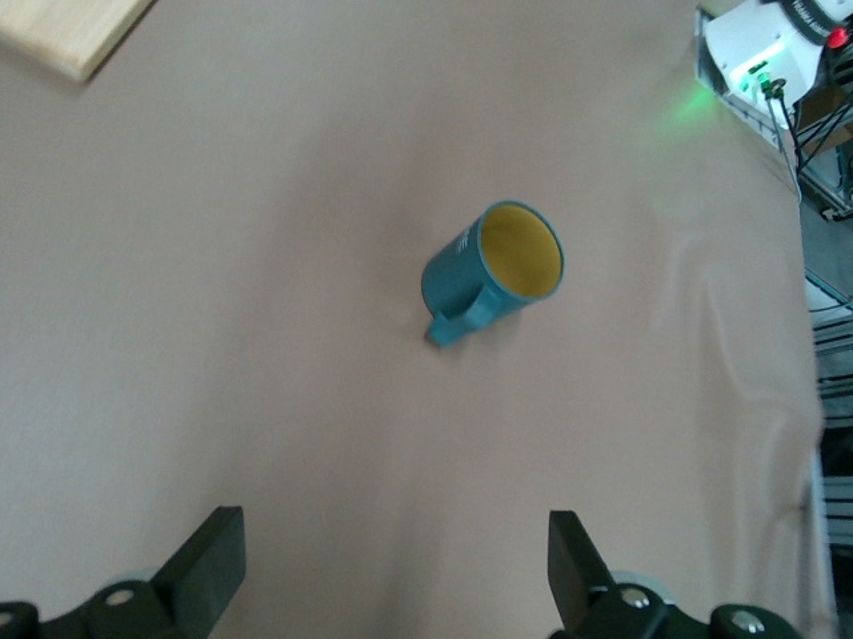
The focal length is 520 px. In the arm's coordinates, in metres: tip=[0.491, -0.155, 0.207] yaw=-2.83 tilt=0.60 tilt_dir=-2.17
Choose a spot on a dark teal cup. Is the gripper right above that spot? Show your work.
Dark teal cup: at (487, 293)
Going straight down, the gripper lands at: (269, 492)
Offset right in the image ≈ 0.128 m
Offset up in the image ≈ 0.134 m
Image right, in the arm's axes = (cos(yaw), sin(yaw)) = (cos(-2.83), sin(-2.83)) = (-0.952, -0.307)
Image up, in the arm's axes = (-sin(yaw), cos(yaw)) = (0.307, -0.952)
Move = offset right × image right + offset up × image up = 0.128 × (-0.952, -0.307) + 0.134 × (0.307, -0.952) = (-0.081, -0.167) m
New position = tip + move = (0.491, -0.155) + (-0.081, -0.167) = (0.410, -0.322) m
Distance to move = √((-0.081)² + (-0.167)²) = 0.186 m
Lined up (within 0.02 m)? 0.186 ≥ 0.02, so no
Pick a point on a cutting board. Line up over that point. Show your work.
Cutting board: at (69, 33)
Going straight down, the gripper lands at: (269, 492)
Offset right in the image ≈ -0.152 m
Offset up in the image ≈ 0.304 m
Image right, in the arm's axes = (cos(yaw), sin(yaw)) = (cos(-2.83), sin(-2.83)) = (-0.952, -0.307)
Image up, in the arm's axes = (-sin(yaw), cos(yaw)) = (0.307, -0.952)
Move = offset right × image right + offset up × image up = -0.152 × (-0.952, -0.307) + 0.304 × (0.307, -0.952) = (0.238, -0.243) m
New position = tip + move = (0.491, -0.155) + (0.238, -0.243) = (0.729, -0.398) m
Distance to move = √(0.238² + (-0.243)²) = 0.340 m
Lined up before the move (within 0.02 m)? 0.340 ≥ 0.02, so no
